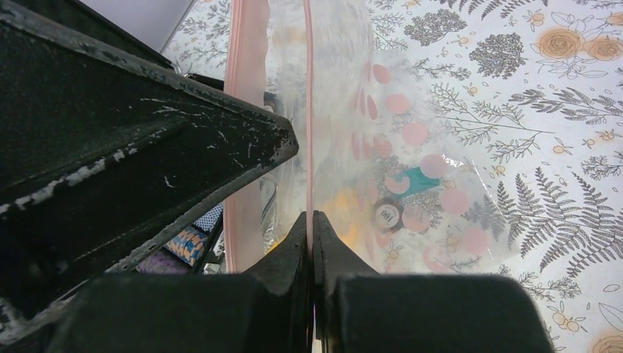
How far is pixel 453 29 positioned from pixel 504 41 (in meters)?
0.062

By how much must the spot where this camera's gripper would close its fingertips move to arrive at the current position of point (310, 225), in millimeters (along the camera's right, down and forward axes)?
(-1, -1, -26)

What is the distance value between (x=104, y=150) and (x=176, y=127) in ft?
0.056

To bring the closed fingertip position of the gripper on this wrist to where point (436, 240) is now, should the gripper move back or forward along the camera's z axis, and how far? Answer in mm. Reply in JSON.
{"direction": "forward", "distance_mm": 181}

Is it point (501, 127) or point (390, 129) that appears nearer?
point (501, 127)

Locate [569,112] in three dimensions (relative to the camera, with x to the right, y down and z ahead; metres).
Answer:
(0.263, -0.069, 0.324)

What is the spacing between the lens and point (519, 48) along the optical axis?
1.189 ft

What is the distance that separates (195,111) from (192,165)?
0.58 inches

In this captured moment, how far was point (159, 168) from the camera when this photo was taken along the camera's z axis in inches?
3.25

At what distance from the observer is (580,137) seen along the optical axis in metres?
0.313

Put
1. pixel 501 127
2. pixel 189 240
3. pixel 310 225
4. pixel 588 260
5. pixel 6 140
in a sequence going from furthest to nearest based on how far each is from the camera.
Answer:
pixel 189 240, pixel 501 127, pixel 588 260, pixel 310 225, pixel 6 140

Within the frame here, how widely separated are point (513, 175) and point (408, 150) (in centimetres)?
11.1

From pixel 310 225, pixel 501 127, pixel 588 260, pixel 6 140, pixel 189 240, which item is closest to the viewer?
pixel 6 140

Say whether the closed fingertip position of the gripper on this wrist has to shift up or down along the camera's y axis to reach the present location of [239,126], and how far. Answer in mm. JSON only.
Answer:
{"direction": "up", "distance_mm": 34}

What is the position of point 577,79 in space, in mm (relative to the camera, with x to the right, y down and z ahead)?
(278, -107, 331)

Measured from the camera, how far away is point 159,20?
2.050ft

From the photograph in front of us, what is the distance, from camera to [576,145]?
1.024 feet

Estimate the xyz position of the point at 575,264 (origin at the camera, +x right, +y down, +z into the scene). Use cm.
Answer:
(23.5, 7.6, 28.3)

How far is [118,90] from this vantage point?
0.073 metres

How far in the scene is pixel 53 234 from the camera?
72mm

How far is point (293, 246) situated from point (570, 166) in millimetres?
334

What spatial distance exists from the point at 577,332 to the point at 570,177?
0.457ft

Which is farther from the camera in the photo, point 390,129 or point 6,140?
point 390,129

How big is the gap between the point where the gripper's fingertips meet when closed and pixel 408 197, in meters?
0.229

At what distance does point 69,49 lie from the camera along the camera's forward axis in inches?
2.55

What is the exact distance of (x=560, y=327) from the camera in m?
0.273
